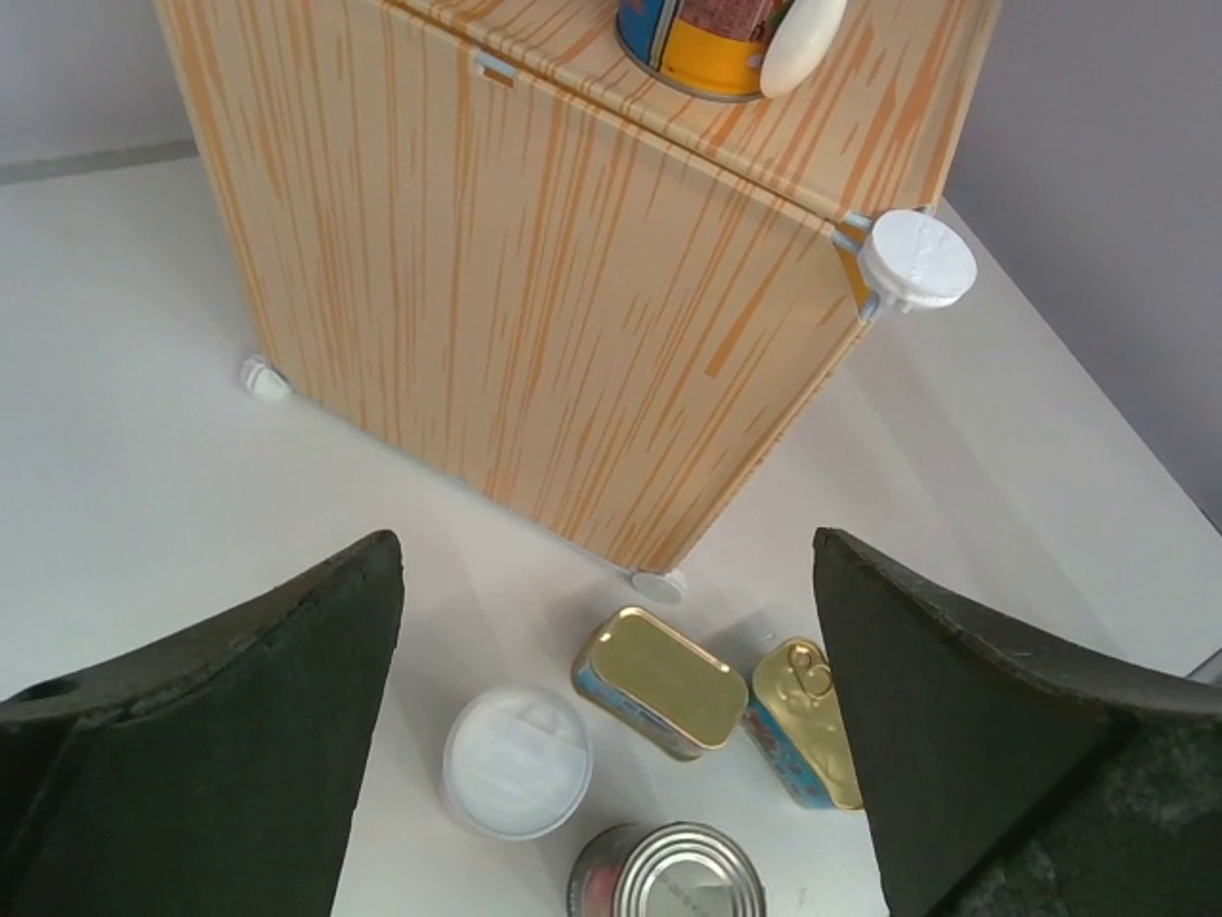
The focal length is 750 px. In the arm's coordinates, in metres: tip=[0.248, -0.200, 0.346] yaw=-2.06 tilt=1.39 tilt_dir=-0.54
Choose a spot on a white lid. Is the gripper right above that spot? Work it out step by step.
White lid: pixel (520, 763)
Going straight down, the gripper lands at: (499, 729)
Error right in the image ≈ 0.010 m
Error up in the image ≈ -0.014 m
Image right, in the arm's axes = (cos(yaw), sin(yaw)) = (cos(-2.06), sin(-2.06)) = (-0.470, -0.883)
Image up, in the arm's axes = (-sin(yaw), cos(yaw)) = (0.883, -0.470)
Move = error right × image right + error up × image up = 0.010 × (-0.470, -0.883) + (-0.014) × (0.883, -0.470) = (-0.017, -0.002) m
New position = tip + move = (0.248, -0.200) + (-0.017, -0.002) = (0.231, -0.202) m
Length of the move = √((-0.017)² + (-0.002)²) = 0.017 m
Lined up (within 0.02 m)? 0.017 < 0.02, so yes
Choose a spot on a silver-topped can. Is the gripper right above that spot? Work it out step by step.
Silver-topped can: pixel (638, 870)
Going straight down, the gripper lands at: (499, 729)
Error right in the image ≈ 0.067 m
Error up in the image ≈ -0.056 m
Image right, in the arm's axes = (cos(yaw), sin(yaw)) = (cos(-2.06), sin(-2.06)) = (-0.470, -0.883)
Image up, in the arm's axes = (-sin(yaw), cos(yaw)) = (0.883, -0.470)
Move = error right × image right + error up × image up = 0.067 × (-0.470, -0.883) + (-0.056) × (0.883, -0.470) = (-0.081, -0.033) m
New position = tip + move = (0.248, -0.200) + (-0.081, -0.033) = (0.167, -0.233) m
Length of the move = √((-0.081)² + (-0.033)²) = 0.087 m
Lined up (within 0.02 m)? 0.087 ≥ 0.02, so no
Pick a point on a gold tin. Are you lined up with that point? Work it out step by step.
Gold tin: pixel (638, 667)
Going straight down, the gripper lands at: (499, 729)
Error right in the image ≈ 0.085 m
Error up in the image ≈ 0.047 m
Image right, in the arm's axes = (cos(yaw), sin(yaw)) = (cos(-2.06), sin(-2.06)) = (-0.470, -0.883)
Image up, in the arm's axes = (-sin(yaw), cos(yaw)) = (0.883, -0.470)
Move = error right × image right + error up × image up = 0.085 × (-0.470, -0.883) + 0.047 × (0.883, -0.470) = (0.002, -0.097) m
New position = tip + move = (0.248, -0.200) + (0.002, -0.097) = (0.250, -0.297) m
Length of the move = √(0.002² + (-0.097)²) = 0.097 m
Lined up (within 0.02 m)? 0.097 ≥ 0.02, so no
